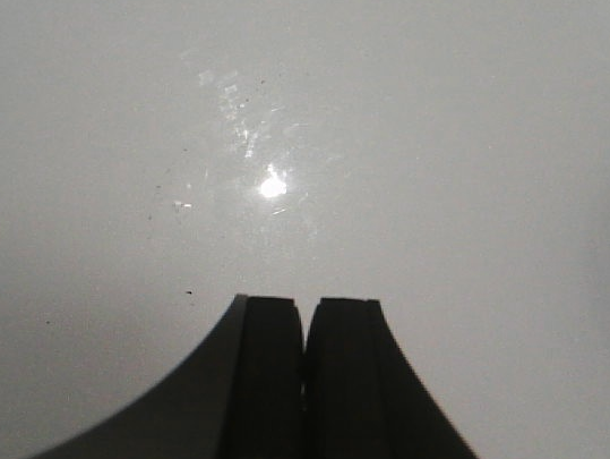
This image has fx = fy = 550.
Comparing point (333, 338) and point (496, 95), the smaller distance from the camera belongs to point (333, 338).
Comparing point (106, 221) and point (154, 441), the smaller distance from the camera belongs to point (154, 441).
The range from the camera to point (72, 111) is 0.357 m.
